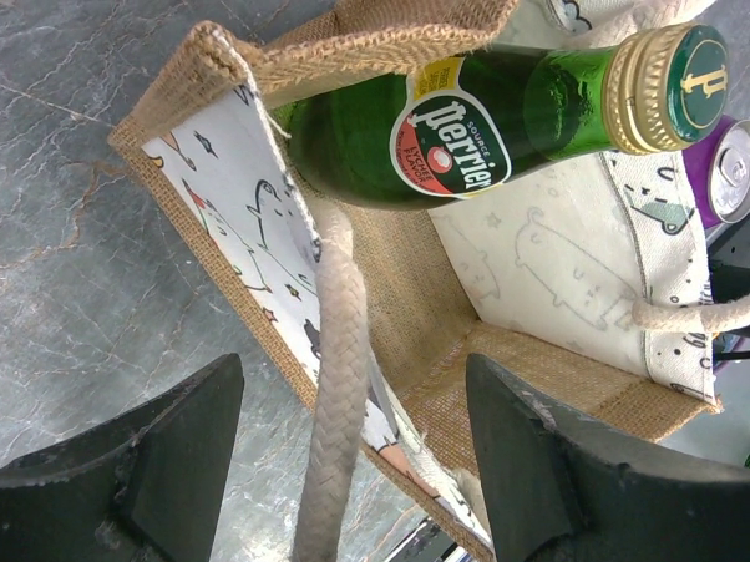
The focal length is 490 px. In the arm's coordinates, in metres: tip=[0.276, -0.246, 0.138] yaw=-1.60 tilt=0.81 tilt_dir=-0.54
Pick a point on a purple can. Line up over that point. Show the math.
Purple can: at (718, 161)
Spot straight below the gripper: (248, 297)
Offset right in the picture ≈ 0.220 m
Offset up in the picture ≈ 0.067 m
Picture right, in the arm's axes = (cos(yaw), sin(yaw)) = (cos(-1.60), sin(-1.60)) = (-0.029, -1.000)
Picture up, in the arm's axes = (-sin(yaw), cos(yaw)) = (1.000, -0.029)
Move = offset right * picture right + offset up * picture up = 0.220 * (-0.029, -1.000) + 0.067 * (1.000, -0.029) = (0.061, -0.222) m
Goal = tip + move = (0.276, -0.246) + (0.061, -0.222) = (0.337, -0.468) m
Distance to move = sqrt(0.061^2 + (-0.222)^2) = 0.230 m
Lined up already (within 0.02 m)? 0.230 >= 0.02, so no
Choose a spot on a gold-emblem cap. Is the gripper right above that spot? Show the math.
Gold-emblem cap: at (665, 86)
Spot straight below the gripper: (248, 297)
Offset right in the picture ≈ 0.047 m
Offset up in the picture ≈ 0.071 m
Picture right, in the arm's axes = (cos(yaw), sin(yaw)) = (cos(-1.60), sin(-1.60)) = (-0.029, -1.000)
Picture up, in the arm's axes = (-sin(yaw), cos(yaw)) = (1.000, -0.029)
Move = offset right * picture right + offset up * picture up = 0.047 * (-0.029, -1.000) + 0.071 * (1.000, -0.029) = (0.070, -0.049) m
Goal = tip + move = (0.276, -0.246) + (0.070, -0.049) = (0.346, -0.295) m
Distance to move = sqrt(0.070^2 + (-0.049)^2) = 0.085 m
Lined up (within 0.02 m)? 0.085 >= 0.02, so no
